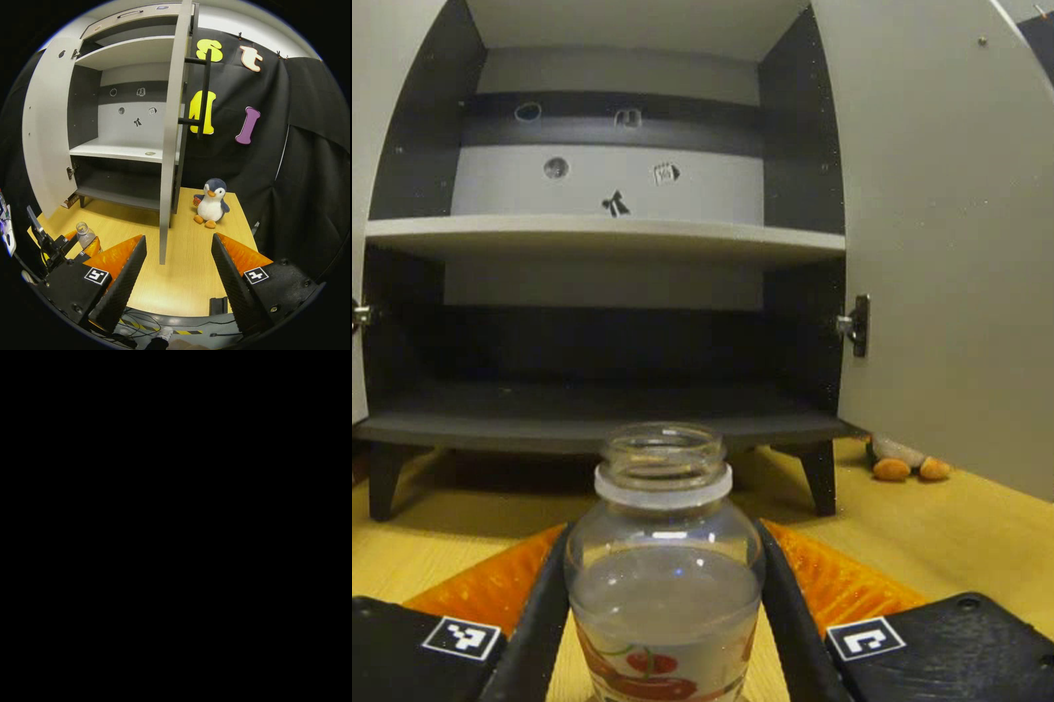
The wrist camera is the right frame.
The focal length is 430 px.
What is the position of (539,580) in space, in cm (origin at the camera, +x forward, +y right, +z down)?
(9.8, -4.5, 7.6)

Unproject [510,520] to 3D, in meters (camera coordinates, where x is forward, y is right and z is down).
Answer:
(0.379, -0.198, 0.205)

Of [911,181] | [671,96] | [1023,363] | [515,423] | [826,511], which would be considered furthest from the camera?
[671,96]

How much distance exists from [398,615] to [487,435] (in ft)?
0.886

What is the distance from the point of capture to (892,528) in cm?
39.2

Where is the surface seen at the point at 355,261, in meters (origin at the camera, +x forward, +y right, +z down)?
(0.253, -0.285, -0.082)

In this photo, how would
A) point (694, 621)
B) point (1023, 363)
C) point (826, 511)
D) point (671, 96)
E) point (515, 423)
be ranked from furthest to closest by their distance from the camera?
point (671, 96)
point (826, 511)
point (515, 423)
point (1023, 363)
point (694, 621)

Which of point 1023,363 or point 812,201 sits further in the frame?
point 812,201

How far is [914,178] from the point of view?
274 mm

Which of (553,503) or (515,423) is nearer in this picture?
(515,423)

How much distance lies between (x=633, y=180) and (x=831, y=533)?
57.2 centimetres

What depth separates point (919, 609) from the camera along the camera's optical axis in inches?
2.86

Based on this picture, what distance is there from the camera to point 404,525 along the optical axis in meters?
0.316

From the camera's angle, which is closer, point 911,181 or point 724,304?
point 911,181

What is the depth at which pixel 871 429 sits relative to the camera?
34.2cm

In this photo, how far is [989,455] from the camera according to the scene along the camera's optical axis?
0.216 m

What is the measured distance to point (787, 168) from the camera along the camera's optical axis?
1.662 feet

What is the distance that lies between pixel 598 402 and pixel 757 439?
0.187m

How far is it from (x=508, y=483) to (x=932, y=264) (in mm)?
516

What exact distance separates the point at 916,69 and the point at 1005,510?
21.77 inches

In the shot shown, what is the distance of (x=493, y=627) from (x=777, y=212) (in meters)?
0.586

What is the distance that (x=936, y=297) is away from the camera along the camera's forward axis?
0.269 m

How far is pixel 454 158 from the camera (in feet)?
1.541
